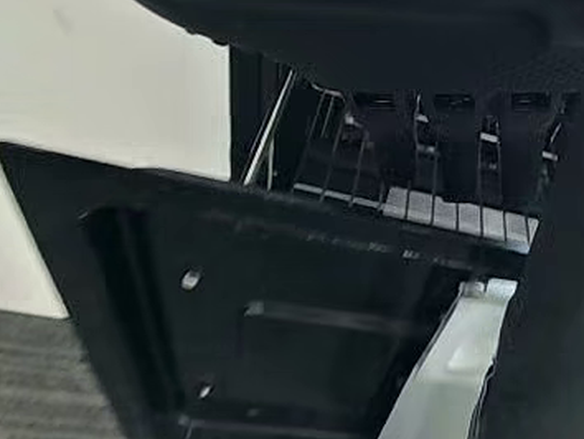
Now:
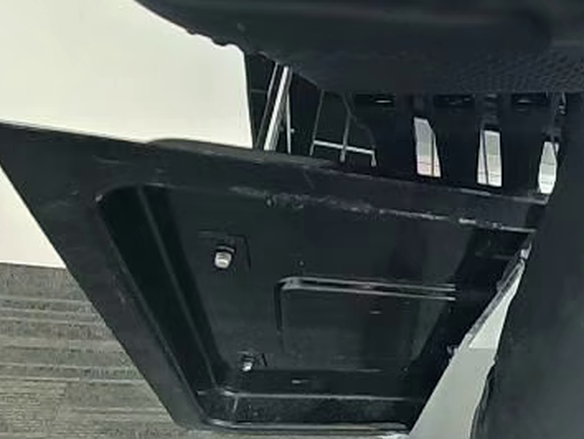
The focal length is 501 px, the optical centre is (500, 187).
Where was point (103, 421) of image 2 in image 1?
out of view
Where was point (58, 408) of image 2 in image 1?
out of view
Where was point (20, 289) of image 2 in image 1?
out of view
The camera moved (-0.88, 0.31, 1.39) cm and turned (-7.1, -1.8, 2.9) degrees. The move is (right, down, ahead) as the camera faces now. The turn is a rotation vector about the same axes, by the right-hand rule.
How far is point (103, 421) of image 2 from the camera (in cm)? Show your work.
Match in image 1: out of view, so can't triangulate
Depth: about 61.8 cm
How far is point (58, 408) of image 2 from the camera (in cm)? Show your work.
Match in image 1: out of view, so can't triangulate
Depth: about 61.2 cm
